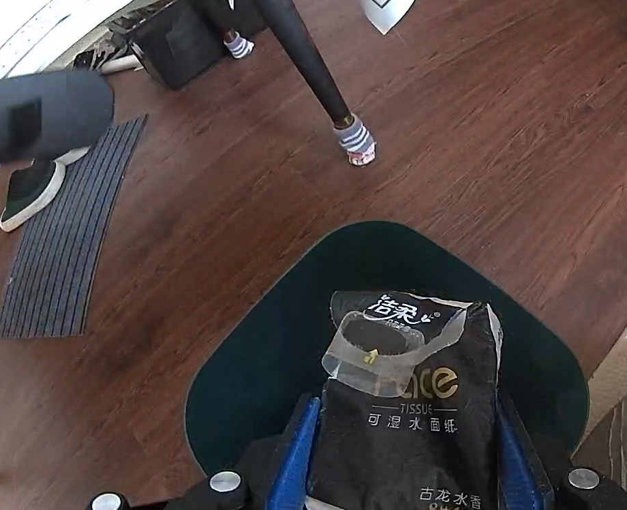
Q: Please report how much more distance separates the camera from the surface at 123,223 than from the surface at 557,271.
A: 29.6 centimeters
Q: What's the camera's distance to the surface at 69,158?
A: 98.0 centimeters
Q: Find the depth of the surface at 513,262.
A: 53.7 centimeters
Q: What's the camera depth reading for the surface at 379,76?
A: 80.2 centimeters
